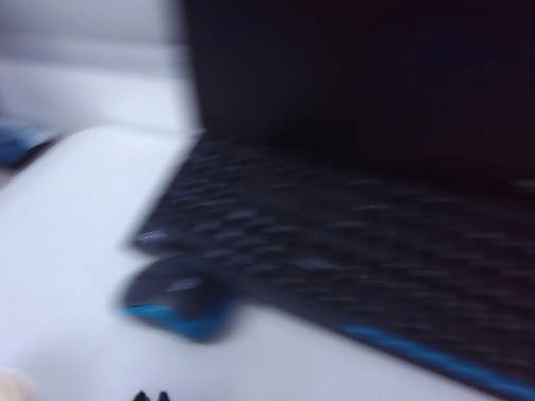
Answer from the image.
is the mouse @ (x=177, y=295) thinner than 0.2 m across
Yes
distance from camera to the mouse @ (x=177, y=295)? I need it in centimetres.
36.5 cm
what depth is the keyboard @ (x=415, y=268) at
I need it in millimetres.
339 mm
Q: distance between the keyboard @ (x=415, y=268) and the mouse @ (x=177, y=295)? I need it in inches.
6.7 in
